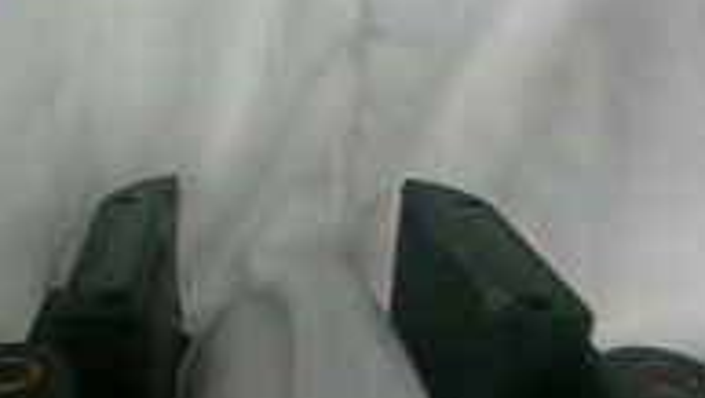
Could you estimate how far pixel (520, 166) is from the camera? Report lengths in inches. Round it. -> 5 in
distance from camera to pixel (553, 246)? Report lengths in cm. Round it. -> 12 cm
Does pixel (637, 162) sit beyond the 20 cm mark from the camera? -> No
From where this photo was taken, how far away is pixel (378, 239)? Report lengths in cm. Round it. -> 13 cm
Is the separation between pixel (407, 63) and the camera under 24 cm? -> Yes
